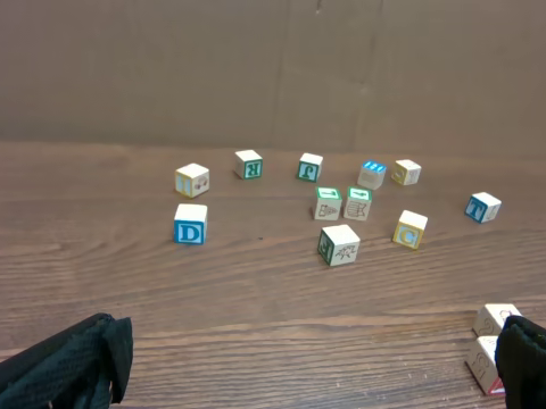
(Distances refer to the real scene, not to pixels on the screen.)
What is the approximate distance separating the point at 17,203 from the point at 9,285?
0.452 feet

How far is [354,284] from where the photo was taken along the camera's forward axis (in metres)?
0.360

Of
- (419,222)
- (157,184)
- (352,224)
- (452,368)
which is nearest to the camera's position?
(452,368)

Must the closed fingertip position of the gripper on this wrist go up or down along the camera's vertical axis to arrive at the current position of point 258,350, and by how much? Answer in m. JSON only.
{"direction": "down", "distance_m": 0.079}

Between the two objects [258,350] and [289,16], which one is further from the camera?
[289,16]

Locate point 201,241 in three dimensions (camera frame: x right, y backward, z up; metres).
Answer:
(-0.073, -0.390, -0.038)

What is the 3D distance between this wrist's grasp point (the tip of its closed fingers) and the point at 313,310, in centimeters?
24.1

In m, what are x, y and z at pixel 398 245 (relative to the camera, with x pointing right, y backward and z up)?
(0.148, -0.424, -0.049)

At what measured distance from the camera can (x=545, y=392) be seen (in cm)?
6.2

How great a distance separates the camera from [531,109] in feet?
2.267

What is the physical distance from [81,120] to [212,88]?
0.201 m

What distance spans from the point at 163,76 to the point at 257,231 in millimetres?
296

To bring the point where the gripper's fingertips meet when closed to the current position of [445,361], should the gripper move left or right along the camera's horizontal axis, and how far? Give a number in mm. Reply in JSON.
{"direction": "right", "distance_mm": 134}

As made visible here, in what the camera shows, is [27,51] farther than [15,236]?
Yes

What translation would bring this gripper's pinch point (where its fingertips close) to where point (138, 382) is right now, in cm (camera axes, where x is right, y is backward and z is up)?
(-9.7, -16.0, -8.7)

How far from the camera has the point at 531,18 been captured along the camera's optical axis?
1.972 feet

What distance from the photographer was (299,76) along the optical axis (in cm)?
58.8

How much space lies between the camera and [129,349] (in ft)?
0.306

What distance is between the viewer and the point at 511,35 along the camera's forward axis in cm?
61.0

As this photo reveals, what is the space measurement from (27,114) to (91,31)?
0.510 ft

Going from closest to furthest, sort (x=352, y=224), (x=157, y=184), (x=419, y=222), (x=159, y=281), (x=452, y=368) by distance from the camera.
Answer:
(x=452, y=368) < (x=159, y=281) < (x=419, y=222) < (x=352, y=224) < (x=157, y=184)

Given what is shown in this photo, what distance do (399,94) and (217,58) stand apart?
31.3 centimetres

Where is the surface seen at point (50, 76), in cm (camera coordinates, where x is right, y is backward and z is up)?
(-31.0, -53.7, 17.9)

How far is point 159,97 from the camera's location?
572mm

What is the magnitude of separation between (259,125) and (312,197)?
182 mm

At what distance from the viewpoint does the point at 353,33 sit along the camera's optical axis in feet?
1.862

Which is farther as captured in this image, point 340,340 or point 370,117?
point 370,117
